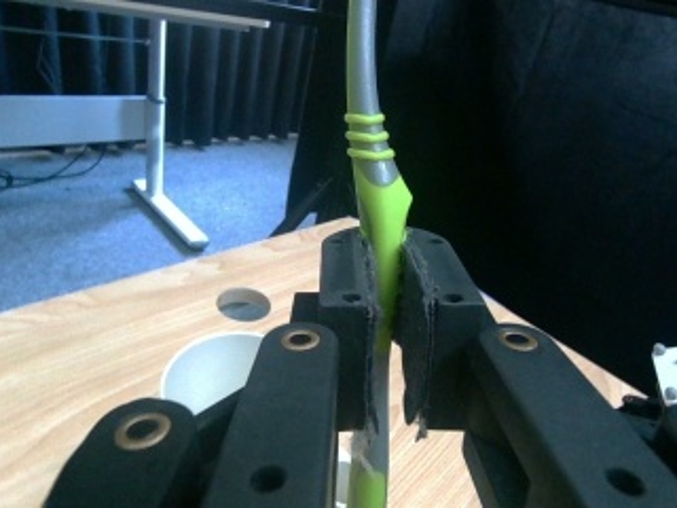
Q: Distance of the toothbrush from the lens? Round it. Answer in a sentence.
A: The camera sees the toothbrush at a depth of 0.1 m.
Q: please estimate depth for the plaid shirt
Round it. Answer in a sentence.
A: I can't tell, because I don't see any plaid shirt.
